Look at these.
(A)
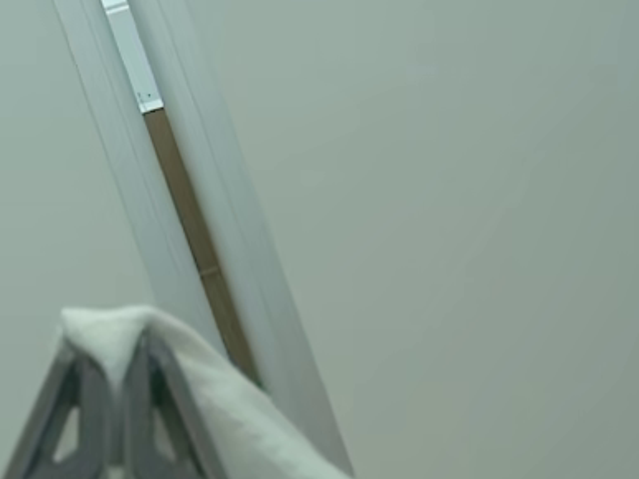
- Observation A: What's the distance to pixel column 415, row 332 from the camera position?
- 0.538 m
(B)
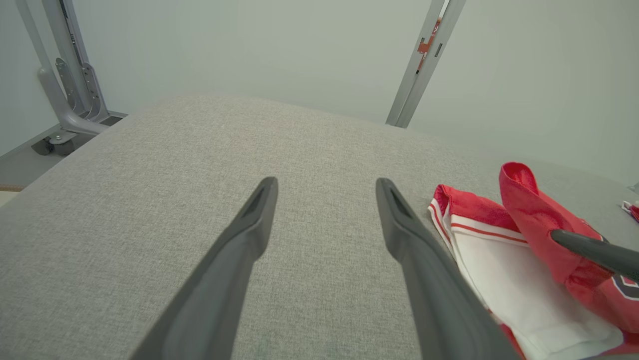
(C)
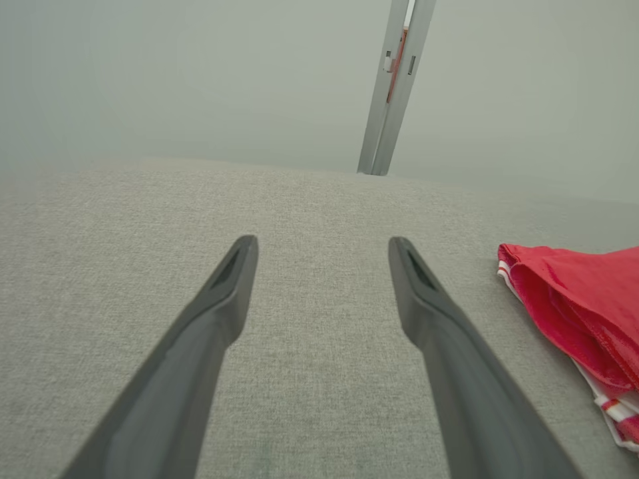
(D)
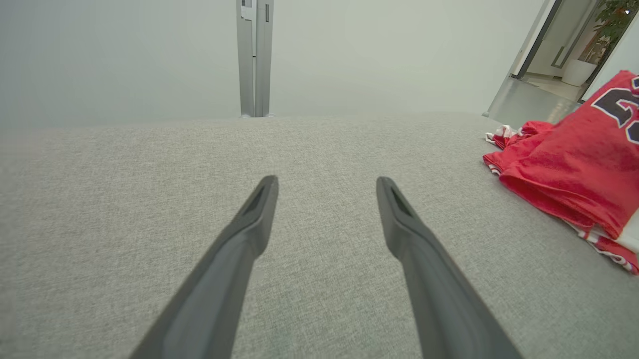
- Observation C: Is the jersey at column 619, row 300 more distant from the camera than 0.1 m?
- yes
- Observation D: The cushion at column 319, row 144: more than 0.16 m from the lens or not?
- yes
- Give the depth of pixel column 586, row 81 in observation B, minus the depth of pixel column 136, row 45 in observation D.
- 0.182 m
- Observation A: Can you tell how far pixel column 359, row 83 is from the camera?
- 0.550 m
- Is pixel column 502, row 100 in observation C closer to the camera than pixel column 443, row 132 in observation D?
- no
